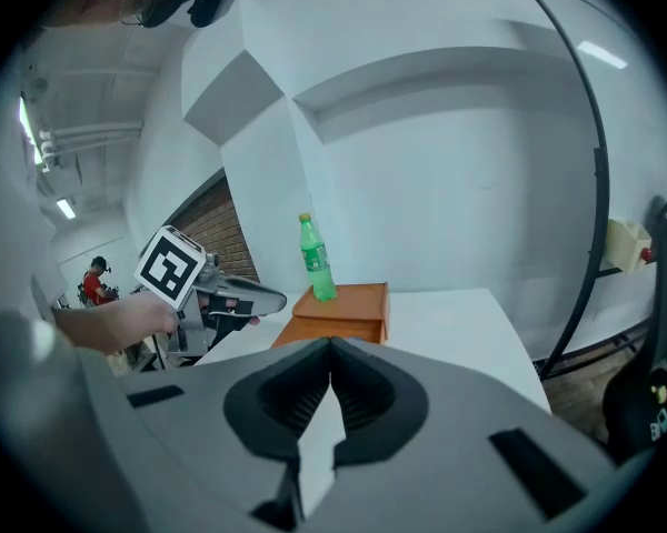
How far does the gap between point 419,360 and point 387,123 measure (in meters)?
0.69

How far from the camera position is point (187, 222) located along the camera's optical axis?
1217mm

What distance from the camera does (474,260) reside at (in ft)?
1.79

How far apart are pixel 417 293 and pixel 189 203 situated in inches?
63.16

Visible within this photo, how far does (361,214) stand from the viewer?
646 millimetres

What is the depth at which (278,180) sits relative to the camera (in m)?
0.52

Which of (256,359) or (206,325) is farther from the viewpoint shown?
(206,325)

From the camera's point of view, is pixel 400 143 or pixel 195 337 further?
pixel 400 143

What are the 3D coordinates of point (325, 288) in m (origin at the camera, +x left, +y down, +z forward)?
(0.022, 0.058, 0.443)

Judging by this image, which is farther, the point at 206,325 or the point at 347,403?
the point at 206,325

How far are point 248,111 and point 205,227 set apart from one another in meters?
1.04

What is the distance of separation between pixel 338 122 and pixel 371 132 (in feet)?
0.46

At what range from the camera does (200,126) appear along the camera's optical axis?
17.20 inches

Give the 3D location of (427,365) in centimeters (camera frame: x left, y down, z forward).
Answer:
(-4.6, 4.9, 7.0)

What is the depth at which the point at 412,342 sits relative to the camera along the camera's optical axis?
1.101 ft

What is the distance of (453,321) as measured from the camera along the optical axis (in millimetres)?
350

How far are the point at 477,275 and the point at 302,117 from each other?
90.6 cm

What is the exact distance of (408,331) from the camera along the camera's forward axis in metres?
0.37

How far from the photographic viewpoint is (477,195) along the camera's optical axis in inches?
17.81

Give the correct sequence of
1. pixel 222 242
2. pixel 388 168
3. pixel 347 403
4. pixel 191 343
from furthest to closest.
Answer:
pixel 222 242
pixel 388 168
pixel 191 343
pixel 347 403

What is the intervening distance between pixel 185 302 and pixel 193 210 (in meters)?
1.47

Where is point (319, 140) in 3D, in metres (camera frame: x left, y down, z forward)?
(0.055, -0.497, 0.559)

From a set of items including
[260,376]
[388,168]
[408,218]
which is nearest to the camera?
[260,376]
